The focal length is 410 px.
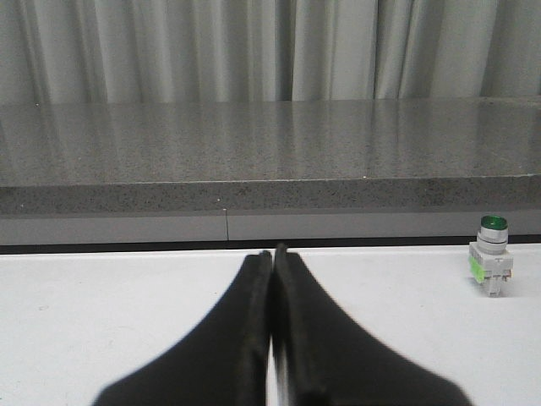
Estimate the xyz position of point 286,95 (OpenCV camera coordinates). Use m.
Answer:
(0.041, -0.245, 1.142)

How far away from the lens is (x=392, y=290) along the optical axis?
44.9 cm

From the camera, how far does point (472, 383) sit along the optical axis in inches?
13.01

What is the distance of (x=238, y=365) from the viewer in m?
0.065

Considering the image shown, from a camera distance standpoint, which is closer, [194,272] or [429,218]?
[194,272]

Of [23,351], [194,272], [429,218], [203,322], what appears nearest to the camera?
[203,322]

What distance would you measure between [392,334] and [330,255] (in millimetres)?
152

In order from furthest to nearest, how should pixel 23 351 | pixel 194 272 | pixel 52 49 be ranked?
pixel 52 49 → pixel 194 272 → pixel 23 351

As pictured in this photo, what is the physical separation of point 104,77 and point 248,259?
1.118 metres

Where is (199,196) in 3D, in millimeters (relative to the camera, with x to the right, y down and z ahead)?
(-90, 15, 515)

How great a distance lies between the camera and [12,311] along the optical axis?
0.431 m

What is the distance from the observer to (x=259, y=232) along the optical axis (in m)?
0.547

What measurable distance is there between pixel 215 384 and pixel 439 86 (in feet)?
4.073

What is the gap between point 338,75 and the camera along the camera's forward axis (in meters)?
1.102

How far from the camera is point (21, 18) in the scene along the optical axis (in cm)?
107.3

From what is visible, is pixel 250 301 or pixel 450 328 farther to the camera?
pixel 450 328

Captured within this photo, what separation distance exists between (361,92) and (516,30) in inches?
17.83

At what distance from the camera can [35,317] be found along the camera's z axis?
1.383 feet

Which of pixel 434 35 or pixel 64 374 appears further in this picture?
pixel 434 35

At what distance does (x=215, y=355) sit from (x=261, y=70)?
1.099 metres

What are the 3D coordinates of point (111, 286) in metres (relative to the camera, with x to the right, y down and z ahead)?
(-0.181, 0.115, 0.471)

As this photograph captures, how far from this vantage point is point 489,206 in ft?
1.700

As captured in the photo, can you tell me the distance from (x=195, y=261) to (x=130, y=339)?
0.142 meters
